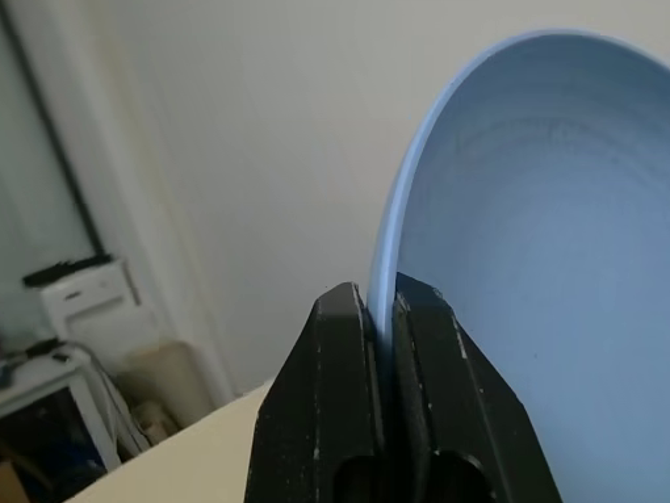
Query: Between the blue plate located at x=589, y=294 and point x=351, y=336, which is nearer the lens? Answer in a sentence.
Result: Out of point x=351, y=336 and the blue plate located at x=589, y=294, closest to the camera is point x=351, y=336.
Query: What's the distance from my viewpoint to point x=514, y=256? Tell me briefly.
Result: Point x=514, y=256 sits 140 mm from the camera.
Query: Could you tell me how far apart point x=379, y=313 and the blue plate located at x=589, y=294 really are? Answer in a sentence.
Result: Going straight from point x=379, y=313 to the blue plate located at x=589, y=294 covers 95 mm.
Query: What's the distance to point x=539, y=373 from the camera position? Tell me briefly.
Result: The depth of point x=539, y=373 is 132 mm.
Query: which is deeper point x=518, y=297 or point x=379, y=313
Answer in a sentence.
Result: Comparing point x=518, y=297 with point x=379, y=313, the object at greater depth is point x=518, y=297.
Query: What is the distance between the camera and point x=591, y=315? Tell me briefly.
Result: Point x=591, y=315 is at a depth of 148 mm.
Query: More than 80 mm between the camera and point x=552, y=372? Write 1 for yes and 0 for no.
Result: 1
